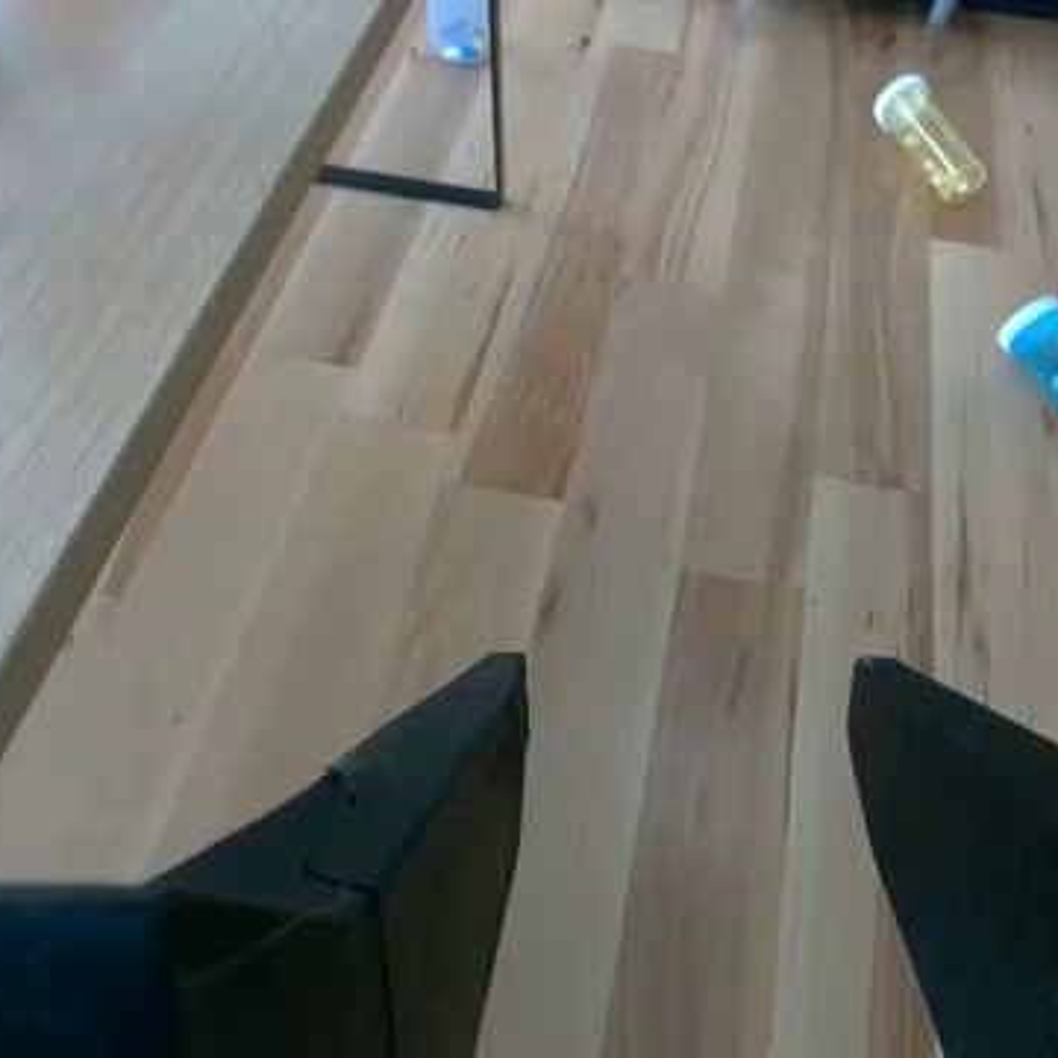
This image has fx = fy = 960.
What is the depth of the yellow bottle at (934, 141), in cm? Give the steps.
Physical span: about 6.5 cm
Endpoints: (888, 85), (974, 189)
Span in pixels = sqrt((974 - 888)^2 + (189 - 85)^2) = 135 px
Depth = focal length * physical span / span in pixels = 960 * 6.5 / 135 = 46.2 cm
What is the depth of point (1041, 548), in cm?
34.2
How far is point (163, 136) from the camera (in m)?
0.212
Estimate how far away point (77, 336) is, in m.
0.181
